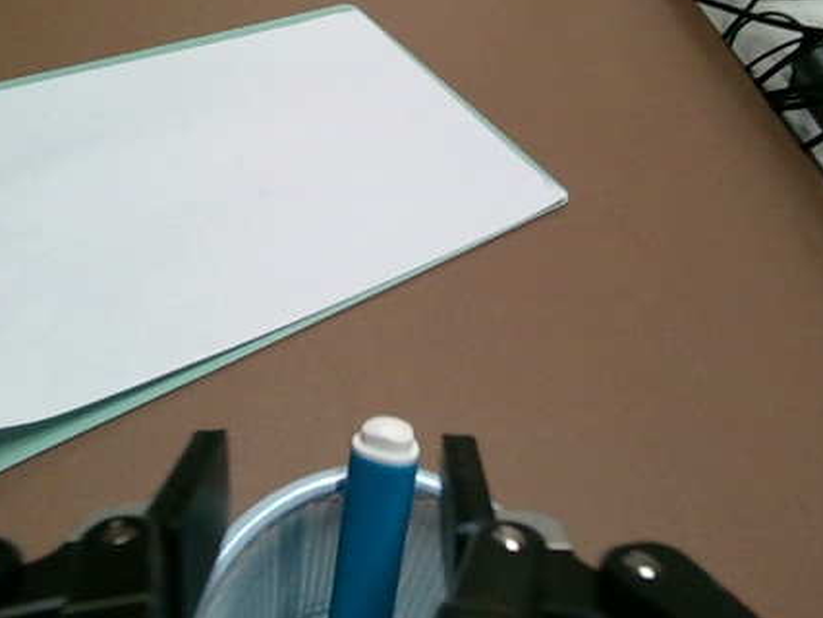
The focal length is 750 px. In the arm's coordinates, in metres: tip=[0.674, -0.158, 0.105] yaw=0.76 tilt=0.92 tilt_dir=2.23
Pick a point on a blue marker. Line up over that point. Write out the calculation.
Blue marker: at (373, 535)
Where the gripper would land: (332, 505)
Gap right in the picture ≈ 0.009 m
Gap up in the picture ≈ -0.013 m
Picture right, in the arm's axes = (cos(yaw), sin(yaw)) = (cos(0.76), sin(0.76)) = (0.725, 0.689)
Picture up, in the arm's axes = (-sin(yaw), cos(yaw)) = (-0.689, 0.725)
Move = gap right × picture right + gap up × picture up = 0.009 × (0.725, 0.689) + (-0.013) × (-0.689, 0.725) = (0.015, -0.003) m
Goal = tip + move = (0.674, -0.158) + (0.015, -0.003) = (0.689, -0.161) m
Length of the move = √(0.015² + (-0.003)²) = 0.015 m
Lined up already (within 0.02 m)? 0.015 < 0.02, so yes
